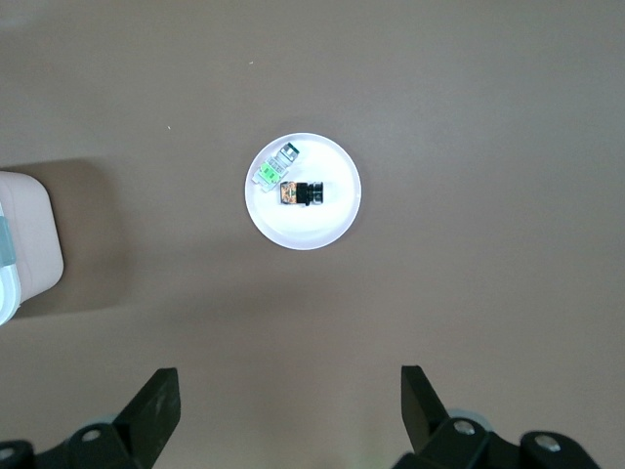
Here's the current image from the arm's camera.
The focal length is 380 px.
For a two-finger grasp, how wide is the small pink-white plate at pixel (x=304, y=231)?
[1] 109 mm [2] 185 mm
2
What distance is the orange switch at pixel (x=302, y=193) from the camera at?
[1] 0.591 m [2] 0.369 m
1
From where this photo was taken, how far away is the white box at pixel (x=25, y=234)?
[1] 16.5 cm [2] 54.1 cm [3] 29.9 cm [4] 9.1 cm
2
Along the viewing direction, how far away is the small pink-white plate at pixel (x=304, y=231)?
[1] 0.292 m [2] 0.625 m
2
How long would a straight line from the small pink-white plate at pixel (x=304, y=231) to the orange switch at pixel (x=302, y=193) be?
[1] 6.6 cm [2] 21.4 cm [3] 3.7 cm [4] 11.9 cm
1
